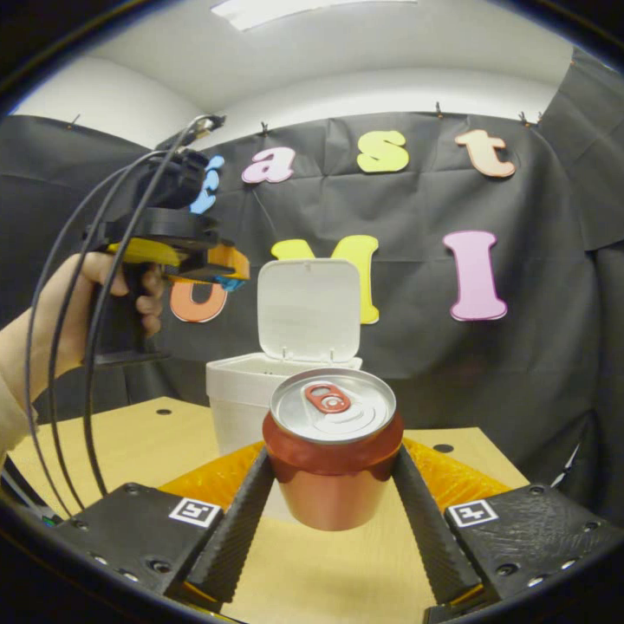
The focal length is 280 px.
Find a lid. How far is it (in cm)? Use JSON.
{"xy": [309, 289], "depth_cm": 49.3}
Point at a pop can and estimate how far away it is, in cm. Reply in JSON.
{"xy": [332, 425], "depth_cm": 10.8}
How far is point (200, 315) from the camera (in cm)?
91.8
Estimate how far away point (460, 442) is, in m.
0.64
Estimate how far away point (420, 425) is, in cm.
77.0
